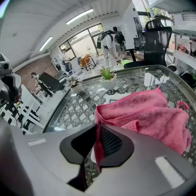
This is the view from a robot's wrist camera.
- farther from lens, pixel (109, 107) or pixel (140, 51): pixel (140, 51)
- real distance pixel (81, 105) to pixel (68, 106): 8 cm
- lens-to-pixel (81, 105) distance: 24 cm
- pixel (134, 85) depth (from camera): 20 cm
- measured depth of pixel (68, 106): 26 cm
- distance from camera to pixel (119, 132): 7 cm
